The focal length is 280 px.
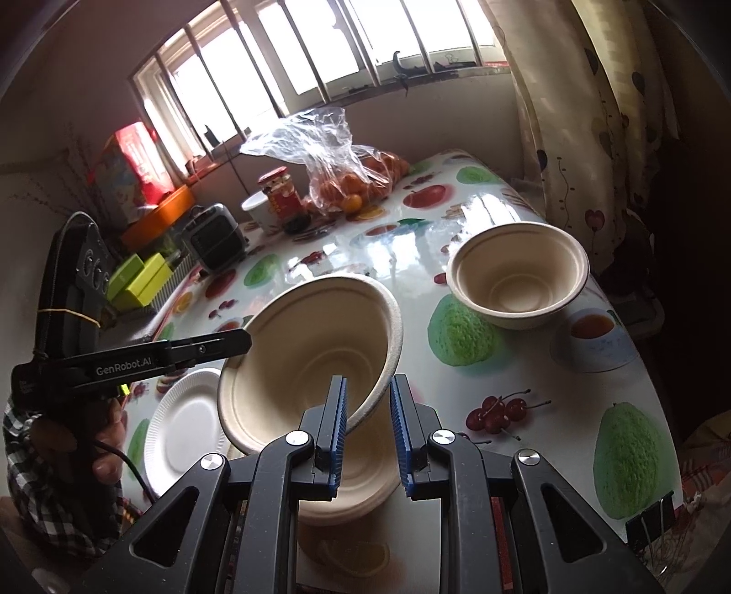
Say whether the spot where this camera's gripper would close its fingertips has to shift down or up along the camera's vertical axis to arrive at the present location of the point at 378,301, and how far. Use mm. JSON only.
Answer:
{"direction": "up", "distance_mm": 42}

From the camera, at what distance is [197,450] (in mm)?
252

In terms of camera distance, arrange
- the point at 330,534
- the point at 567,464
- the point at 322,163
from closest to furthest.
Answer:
the point at 567,464 → the point at 330,534 → the point at 322,163

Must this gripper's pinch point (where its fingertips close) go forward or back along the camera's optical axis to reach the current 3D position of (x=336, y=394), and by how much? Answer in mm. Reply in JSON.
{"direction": "back", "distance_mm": 25}

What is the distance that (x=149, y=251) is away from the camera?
0.699 meters

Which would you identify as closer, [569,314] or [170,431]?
[569,314]

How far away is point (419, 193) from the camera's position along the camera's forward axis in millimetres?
496

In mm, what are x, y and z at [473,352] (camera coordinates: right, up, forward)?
(95, -37, 234)

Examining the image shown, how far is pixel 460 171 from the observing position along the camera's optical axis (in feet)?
1.583

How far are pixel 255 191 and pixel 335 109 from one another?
41.2 cm

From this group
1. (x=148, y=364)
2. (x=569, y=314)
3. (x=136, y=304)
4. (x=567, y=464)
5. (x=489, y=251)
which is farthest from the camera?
(x=136, y=304)

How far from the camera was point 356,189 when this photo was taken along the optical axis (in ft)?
1.634

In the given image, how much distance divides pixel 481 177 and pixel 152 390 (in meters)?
0.693

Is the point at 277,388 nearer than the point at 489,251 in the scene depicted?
Yes

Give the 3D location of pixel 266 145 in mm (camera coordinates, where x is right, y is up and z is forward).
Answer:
(-216, 357, 509)

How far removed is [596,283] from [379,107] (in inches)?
24.83

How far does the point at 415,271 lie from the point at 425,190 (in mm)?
245

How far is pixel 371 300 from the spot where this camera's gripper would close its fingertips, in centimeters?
6.0

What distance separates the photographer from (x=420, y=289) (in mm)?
314

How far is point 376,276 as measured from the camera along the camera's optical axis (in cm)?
35.9

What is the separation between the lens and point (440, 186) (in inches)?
18.78

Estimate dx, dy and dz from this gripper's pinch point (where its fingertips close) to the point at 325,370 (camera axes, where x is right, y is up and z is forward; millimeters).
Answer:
(-29, -6, 66)

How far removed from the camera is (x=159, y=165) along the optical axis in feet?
2.143

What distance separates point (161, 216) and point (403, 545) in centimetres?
91.9

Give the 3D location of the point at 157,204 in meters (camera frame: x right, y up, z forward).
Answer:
(-0.649, 0.332, 0.654)

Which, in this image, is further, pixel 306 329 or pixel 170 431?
pixel 170 431

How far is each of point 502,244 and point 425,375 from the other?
0.510 ft
